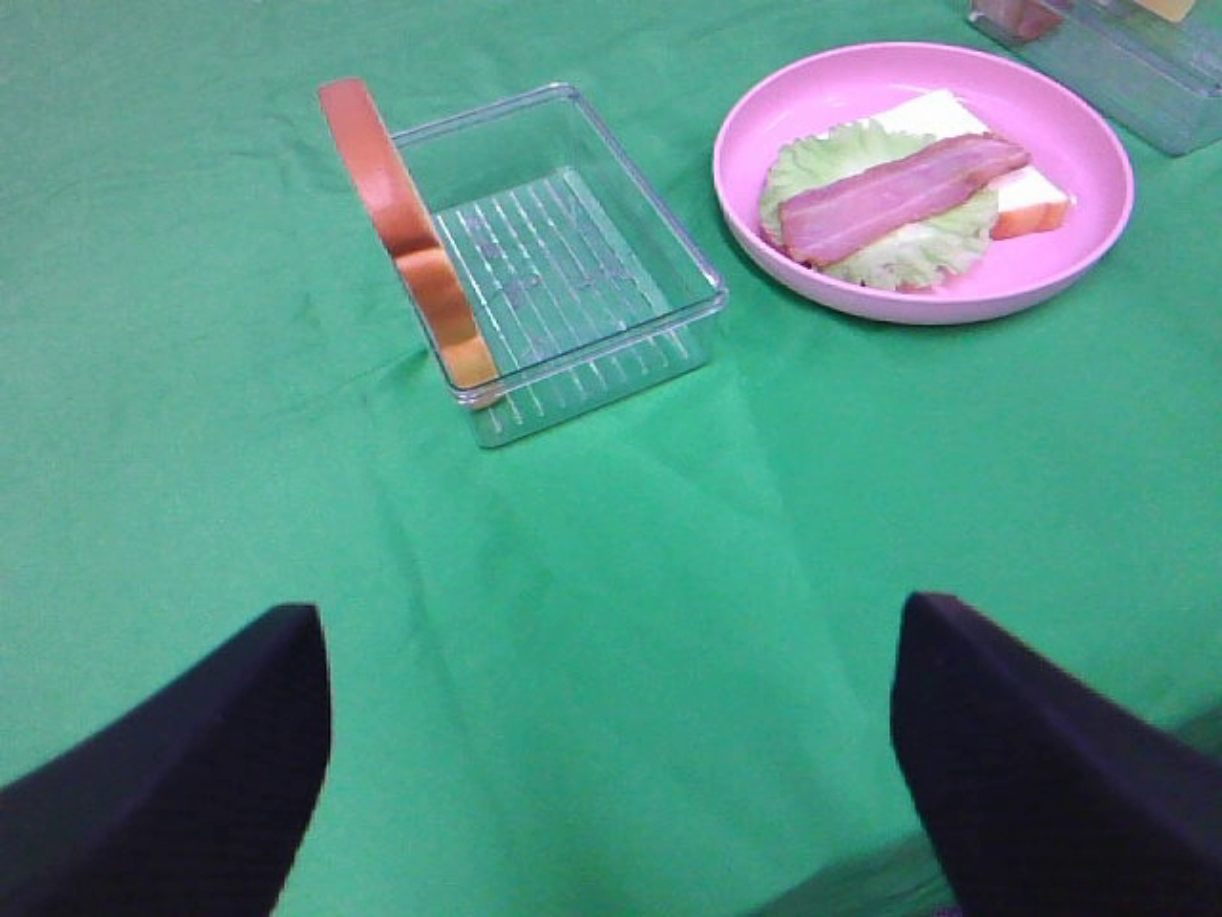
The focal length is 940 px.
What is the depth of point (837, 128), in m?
0.517
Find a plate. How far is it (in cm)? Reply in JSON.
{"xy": [825, 90], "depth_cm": 56.0}
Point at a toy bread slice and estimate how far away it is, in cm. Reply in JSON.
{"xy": [1033, 205], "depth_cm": 48.2}
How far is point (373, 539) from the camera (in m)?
0.412
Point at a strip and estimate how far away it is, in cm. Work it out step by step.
Pixel: (829, 220)
Edges: (784, 243), (1004, 140)
Size in pixels = sqrt((1004 - 784)^2 + (243 - 140)^2) = 243 px
Actual size ≈ 12.9 cm
Distance from the camera = focal length * actual size / size in pixels = 940 * 12.9 / 243 = 49.9 cm
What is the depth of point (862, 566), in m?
0.389
